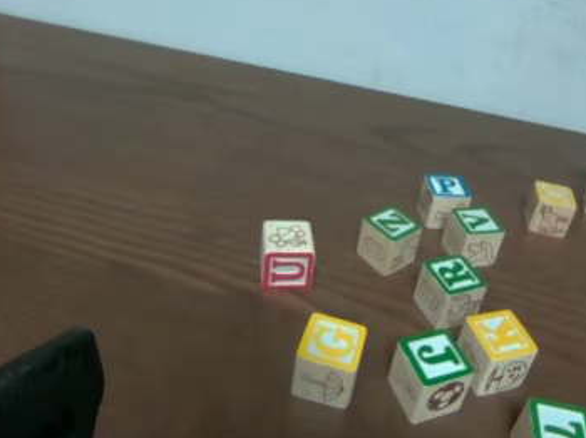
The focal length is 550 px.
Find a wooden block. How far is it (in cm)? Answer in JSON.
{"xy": [387, 243], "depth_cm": 34.6}
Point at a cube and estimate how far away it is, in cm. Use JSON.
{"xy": [429, 368], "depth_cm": 26.5}
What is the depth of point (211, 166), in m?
0.438
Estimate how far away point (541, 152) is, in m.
0.549
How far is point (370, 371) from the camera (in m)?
0.293
